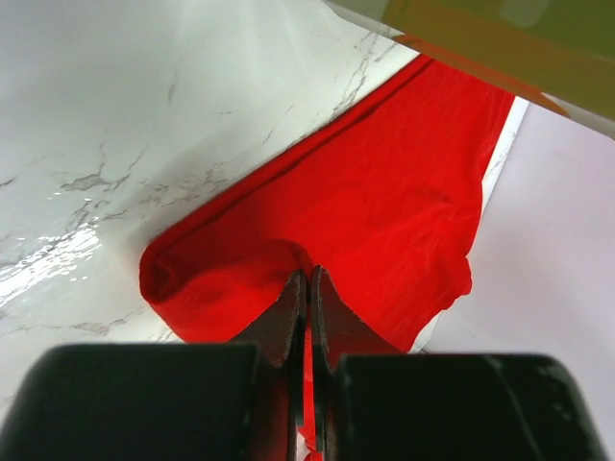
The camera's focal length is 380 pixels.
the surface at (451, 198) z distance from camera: 0.374 m
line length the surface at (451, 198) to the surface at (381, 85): 0.205 m
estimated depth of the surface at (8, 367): 0.132 m
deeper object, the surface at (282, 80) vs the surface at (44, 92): the surface at (282, 80)
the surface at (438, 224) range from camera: 0.398 m
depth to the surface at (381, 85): 0.201 m
